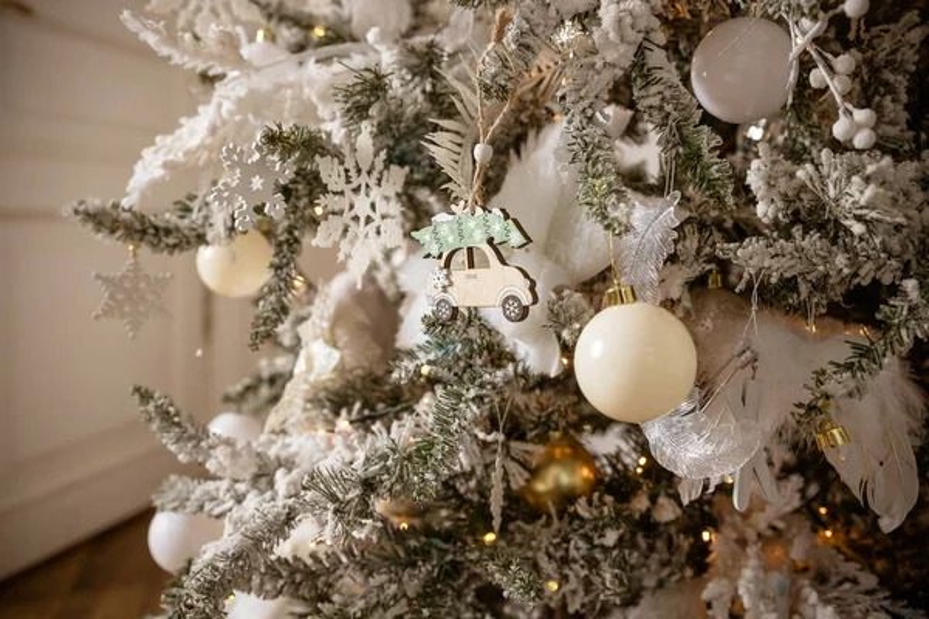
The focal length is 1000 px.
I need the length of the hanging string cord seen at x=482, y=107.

115 millimetres.

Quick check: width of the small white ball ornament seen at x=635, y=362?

61 millimetres.

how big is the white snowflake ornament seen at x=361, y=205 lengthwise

97 millimetres.

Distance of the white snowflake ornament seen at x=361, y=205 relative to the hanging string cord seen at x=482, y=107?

108 millimetres.

